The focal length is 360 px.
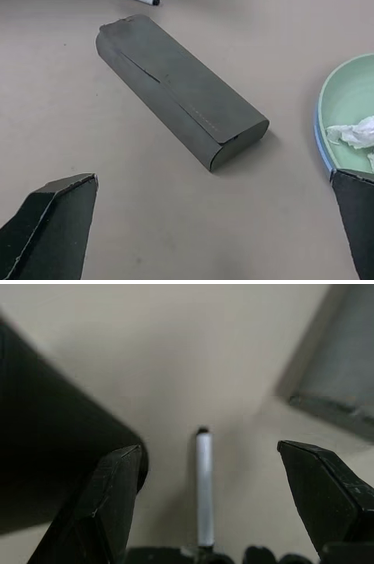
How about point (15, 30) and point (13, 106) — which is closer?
point (13, 106)

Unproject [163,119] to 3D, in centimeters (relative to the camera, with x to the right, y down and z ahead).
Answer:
(-1.8, -1.6, 26.5)

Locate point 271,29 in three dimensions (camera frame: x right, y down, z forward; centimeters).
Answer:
(8.6, -11.3, 36.5)

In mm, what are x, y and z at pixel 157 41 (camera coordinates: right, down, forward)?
(-24, -80, 287)

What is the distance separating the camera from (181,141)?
10.25 inches

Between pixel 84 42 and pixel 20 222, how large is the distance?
28.0 centimetres

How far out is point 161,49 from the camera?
0.283 metres

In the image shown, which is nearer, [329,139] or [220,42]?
[329,139]

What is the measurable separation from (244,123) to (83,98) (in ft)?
0.419

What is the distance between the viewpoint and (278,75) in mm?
319

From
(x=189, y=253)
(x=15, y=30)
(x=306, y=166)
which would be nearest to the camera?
(x=189, y=253)

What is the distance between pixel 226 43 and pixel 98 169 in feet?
0.591

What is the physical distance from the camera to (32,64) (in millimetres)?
295

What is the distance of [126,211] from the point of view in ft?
0.725

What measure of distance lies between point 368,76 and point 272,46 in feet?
0.294

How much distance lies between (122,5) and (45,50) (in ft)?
0.324

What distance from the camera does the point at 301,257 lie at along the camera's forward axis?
0.705 feet

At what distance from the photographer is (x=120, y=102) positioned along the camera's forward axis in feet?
0.914

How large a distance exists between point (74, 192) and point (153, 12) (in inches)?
12.15

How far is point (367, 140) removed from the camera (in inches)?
10.15

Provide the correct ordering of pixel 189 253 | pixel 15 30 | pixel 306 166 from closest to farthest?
pixel 189 253, pixel 306 166, pixel 15 30

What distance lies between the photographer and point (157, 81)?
26.2 cm

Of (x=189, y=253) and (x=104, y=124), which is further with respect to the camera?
(x=104, y=124)
